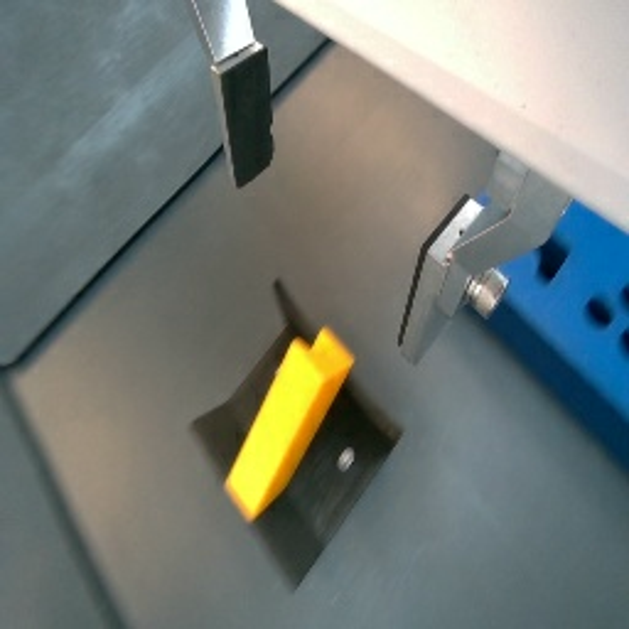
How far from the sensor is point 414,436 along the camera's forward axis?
0.313m

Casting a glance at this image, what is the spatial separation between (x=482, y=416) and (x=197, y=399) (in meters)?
0.242

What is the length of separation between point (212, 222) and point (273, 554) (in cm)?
24.2

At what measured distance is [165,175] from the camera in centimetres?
38.7

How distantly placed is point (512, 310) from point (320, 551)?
19.8cm

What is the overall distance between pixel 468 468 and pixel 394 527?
0.224ft

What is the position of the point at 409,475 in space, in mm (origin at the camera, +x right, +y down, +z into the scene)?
(81, 96, 305)

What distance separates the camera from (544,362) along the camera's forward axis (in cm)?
29.3

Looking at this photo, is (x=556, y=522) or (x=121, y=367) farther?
(x=121, y=367)

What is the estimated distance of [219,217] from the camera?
1.279 feet

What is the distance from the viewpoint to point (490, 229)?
0.095 metres

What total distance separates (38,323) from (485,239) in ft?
1.320

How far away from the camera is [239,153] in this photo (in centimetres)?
15.4

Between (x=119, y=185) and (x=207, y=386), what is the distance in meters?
0.174

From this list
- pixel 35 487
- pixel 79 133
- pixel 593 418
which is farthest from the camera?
pixel 79 133

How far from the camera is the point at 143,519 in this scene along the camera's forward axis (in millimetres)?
316

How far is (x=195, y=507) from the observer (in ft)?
1.031

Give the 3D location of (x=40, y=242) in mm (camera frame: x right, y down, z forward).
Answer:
(-248, -51, 353)

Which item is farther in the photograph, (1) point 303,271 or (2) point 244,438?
(1) point 303,271

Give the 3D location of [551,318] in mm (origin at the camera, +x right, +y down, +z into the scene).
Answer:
(178, 2, 278)

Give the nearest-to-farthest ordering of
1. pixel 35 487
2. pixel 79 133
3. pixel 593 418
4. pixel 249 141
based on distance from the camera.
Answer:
1. pixel 249 141
2. pixel 593 418
3. pixel 35 487
4. pixel 79 133

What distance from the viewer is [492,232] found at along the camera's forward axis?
0.311ft

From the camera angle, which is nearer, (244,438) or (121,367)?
(244,438)
